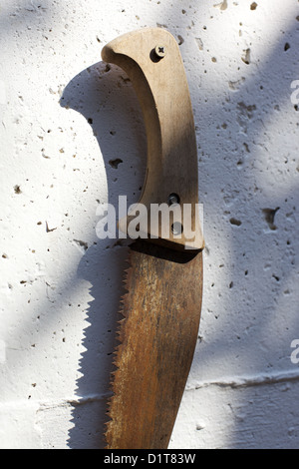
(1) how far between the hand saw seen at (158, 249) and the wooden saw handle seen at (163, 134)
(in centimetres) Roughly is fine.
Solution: about 8 centimetres
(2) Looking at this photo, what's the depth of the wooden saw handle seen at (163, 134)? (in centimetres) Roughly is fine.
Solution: about 55 centimetres
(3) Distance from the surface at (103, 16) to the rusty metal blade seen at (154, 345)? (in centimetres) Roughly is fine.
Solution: about 23 centimetres
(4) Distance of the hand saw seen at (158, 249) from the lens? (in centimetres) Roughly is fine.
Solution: about 55 centimetres
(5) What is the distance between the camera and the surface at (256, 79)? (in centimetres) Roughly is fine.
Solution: about 61 centimetres
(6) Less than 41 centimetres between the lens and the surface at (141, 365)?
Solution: no
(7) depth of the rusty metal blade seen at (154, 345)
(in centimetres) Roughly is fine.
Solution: about 55 centimetres
